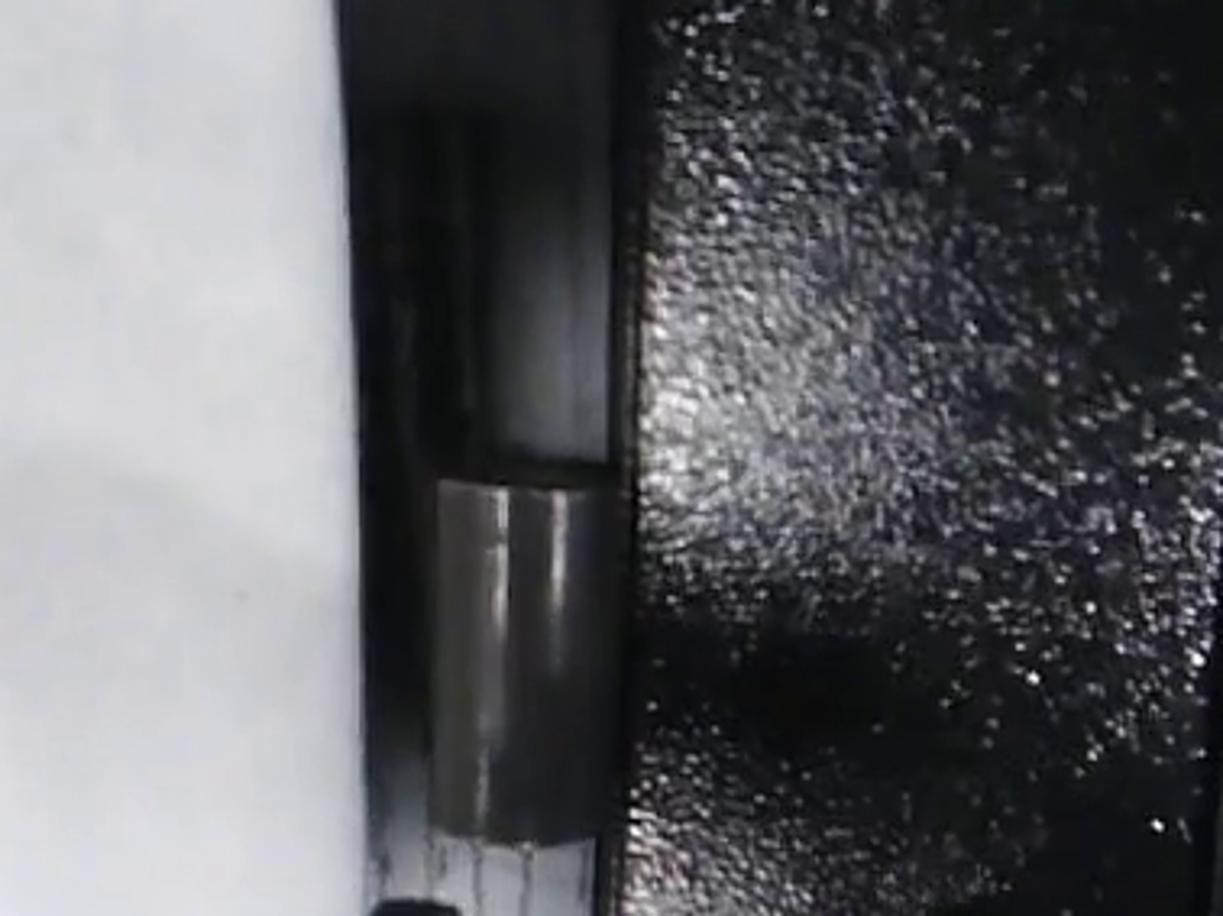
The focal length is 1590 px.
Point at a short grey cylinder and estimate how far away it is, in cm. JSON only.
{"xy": [519, 655], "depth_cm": 14.7}
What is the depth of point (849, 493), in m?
0.155
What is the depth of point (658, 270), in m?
0.147
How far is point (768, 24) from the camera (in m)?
0.146
